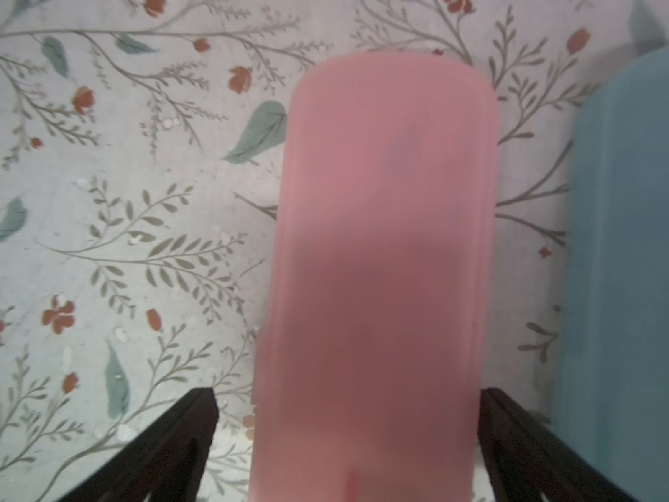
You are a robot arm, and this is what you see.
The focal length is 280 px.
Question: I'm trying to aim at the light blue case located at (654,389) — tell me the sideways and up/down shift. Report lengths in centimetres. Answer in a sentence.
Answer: In the wrist camera view, aligning the jaws with the light blue case located at (654,389) takes a move of 10.7cm to the right and 0.3cm up.

